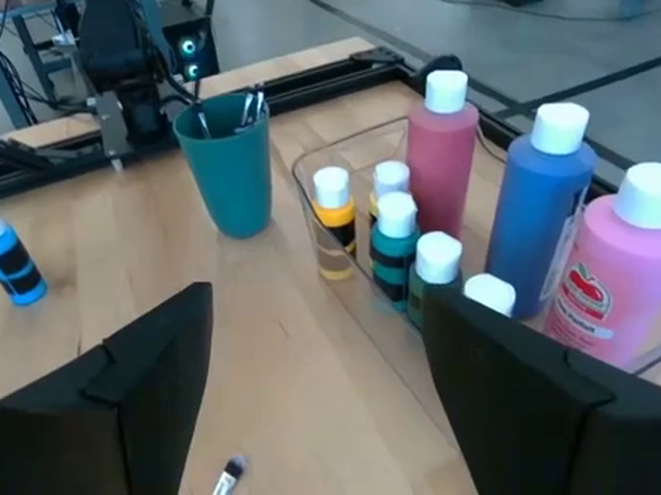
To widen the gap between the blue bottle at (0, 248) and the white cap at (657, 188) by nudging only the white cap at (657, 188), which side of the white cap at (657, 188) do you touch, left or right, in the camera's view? Left
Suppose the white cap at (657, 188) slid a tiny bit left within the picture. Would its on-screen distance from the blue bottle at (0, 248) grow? No
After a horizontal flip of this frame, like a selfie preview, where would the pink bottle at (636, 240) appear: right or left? Left
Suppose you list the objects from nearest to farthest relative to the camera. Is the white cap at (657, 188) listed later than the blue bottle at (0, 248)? No
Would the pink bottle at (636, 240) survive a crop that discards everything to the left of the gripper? Yes
